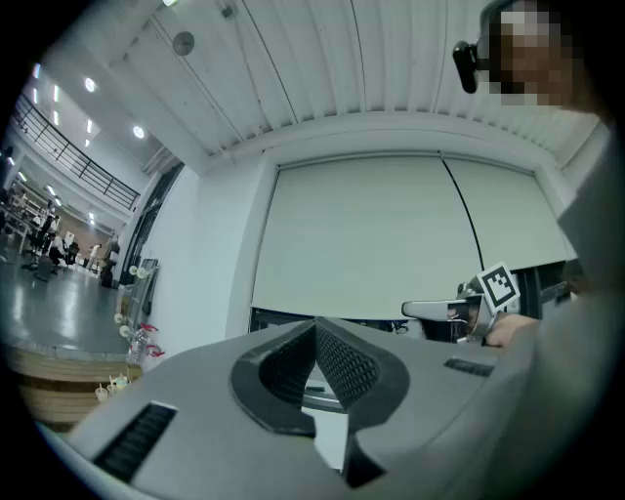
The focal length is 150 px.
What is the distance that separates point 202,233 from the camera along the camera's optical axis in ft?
3.791

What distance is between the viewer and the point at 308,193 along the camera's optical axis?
3.988 feet

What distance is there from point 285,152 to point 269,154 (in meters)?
0.170

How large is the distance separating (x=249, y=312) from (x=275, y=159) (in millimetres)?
1444

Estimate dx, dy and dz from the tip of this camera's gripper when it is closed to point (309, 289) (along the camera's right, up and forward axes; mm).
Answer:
(-30, -219, 837)

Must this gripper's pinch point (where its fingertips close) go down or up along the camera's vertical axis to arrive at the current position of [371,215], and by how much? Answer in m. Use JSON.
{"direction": "up", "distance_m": 0.291}

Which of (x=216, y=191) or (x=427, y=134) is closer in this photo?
(x=427, y=134)

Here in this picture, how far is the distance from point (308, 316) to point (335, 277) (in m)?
0.313

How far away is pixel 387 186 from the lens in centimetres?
103.9

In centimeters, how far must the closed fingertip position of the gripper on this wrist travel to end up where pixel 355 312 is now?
83.0

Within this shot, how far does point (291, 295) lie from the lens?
96.5 centimetres

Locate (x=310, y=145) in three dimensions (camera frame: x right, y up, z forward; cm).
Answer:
(-2.1, 95.9, 121.2)

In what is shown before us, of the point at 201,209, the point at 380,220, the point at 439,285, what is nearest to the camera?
the point at 439,285

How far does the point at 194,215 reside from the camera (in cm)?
131.4

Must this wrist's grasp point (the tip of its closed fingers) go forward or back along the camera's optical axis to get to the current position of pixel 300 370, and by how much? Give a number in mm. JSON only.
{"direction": "back", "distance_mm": 32}

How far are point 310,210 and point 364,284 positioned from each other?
0.691 m

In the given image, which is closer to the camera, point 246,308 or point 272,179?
point 246,308

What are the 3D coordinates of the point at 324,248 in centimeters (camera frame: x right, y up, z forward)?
(8.5, -0.1, 101.2)

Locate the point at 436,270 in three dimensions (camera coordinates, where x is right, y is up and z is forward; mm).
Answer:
(776, -143, 759)

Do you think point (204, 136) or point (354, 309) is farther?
point (204, 136)

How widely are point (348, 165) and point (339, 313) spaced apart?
4.002ft

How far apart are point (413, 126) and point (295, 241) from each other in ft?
4.660

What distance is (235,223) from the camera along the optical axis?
1058mm

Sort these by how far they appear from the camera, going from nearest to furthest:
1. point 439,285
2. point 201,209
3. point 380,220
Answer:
point 439,285
point 380,220
point 201,209

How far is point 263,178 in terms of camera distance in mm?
1196

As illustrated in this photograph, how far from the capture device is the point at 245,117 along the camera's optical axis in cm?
111.6

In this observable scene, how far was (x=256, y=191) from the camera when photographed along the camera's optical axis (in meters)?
1.117
